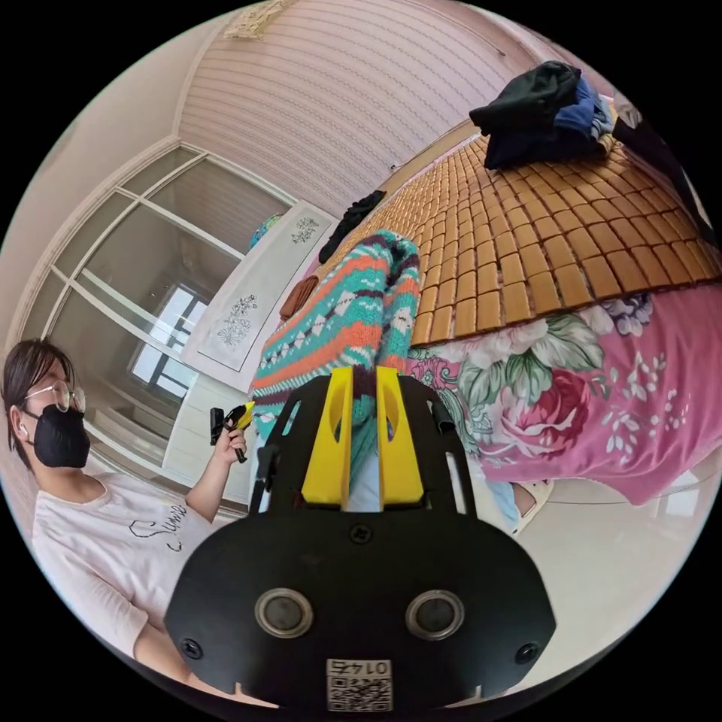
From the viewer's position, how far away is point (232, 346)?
1.300 m

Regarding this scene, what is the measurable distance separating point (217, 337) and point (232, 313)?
202 mm

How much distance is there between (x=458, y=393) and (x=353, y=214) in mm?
1298

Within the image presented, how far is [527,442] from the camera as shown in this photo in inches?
4.47

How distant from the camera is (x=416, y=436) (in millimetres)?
76

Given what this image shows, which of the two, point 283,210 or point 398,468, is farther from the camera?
point 283,210

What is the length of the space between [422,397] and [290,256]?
1.894m

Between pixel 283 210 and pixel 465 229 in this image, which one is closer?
pixel 465 229

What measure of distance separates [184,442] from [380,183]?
8.675 feet

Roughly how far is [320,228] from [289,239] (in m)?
0.372

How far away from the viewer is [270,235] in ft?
4.980

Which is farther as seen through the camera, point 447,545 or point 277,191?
point 277,191

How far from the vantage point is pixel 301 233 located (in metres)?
1.665

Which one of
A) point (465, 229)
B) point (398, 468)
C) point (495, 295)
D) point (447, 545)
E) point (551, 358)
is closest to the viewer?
point (447, 545)

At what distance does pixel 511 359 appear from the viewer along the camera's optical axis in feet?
0.433

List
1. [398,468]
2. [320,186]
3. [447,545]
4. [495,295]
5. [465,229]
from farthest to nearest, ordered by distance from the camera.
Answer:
[320,186] > [465,229] > [495,295] > [398,468] > [447,545]

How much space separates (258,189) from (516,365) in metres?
2.695

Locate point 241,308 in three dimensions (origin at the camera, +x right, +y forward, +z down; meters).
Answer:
(-0.872, 1.354, -0.438)

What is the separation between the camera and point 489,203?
0.679ft

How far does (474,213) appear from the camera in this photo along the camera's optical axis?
0.737 ft

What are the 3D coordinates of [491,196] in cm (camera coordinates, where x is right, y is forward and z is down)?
(18.7, 20.9, -24.8)

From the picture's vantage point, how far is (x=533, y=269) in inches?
5.22

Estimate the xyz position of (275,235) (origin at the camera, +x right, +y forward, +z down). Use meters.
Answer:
(-0.754, 1.540, -1.168)
